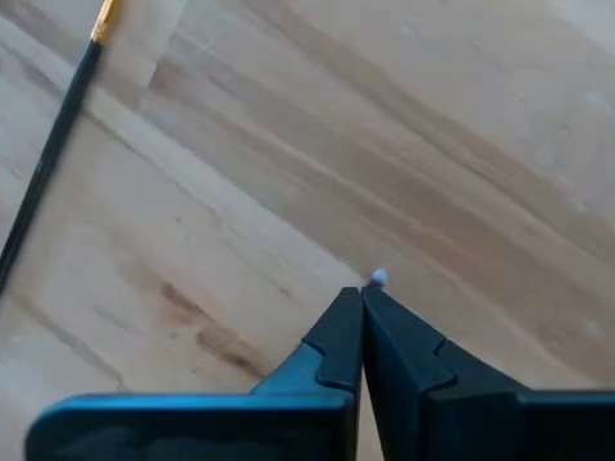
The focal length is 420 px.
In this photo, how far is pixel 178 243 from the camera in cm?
14.2

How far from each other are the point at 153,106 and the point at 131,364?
9.4 cm

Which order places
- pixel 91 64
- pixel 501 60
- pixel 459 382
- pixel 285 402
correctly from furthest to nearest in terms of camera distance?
1. pixel 91 64
2. pixel 501 60
3. pixel 459 382
4. pixel 285 402

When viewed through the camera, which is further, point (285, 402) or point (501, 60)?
point (501, 60)

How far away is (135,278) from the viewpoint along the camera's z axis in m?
0.150

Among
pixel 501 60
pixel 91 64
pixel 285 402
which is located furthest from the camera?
pixel 91 64

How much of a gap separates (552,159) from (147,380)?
15.3 centimetres

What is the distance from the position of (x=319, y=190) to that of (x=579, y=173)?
71 mm

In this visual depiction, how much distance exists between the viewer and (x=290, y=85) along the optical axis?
0.401ft

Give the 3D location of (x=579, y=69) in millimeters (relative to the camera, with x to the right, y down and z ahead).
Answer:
(69, -41, 101)

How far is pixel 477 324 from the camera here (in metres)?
0.119

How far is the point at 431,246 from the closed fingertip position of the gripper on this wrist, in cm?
2.6

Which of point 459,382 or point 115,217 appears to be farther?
point 115,217

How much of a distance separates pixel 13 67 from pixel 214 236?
0.093 meters

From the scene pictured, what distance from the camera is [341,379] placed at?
0.198 ft

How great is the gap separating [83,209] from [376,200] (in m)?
0.104

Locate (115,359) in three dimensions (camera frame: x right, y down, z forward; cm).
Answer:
(-7.2, 4.8, 15.9)

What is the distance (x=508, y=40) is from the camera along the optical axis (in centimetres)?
10.4

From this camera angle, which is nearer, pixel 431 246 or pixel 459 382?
pixel 459 382

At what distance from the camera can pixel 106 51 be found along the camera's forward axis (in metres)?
0.137

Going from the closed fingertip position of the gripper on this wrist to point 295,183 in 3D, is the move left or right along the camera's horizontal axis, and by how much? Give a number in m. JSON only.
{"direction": "left", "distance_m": 0.019}

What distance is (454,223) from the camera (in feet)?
0.381

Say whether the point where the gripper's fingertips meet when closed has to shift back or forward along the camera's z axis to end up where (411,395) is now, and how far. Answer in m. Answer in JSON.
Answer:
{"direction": "back", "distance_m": 0.045}

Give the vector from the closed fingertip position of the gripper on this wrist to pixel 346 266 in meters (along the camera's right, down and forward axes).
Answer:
(-0.004, -0.007, 0.019)

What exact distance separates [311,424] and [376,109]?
0.098m

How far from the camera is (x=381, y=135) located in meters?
0.117

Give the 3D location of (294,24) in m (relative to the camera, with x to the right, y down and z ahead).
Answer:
(-0.004, -0.059, 0.119)
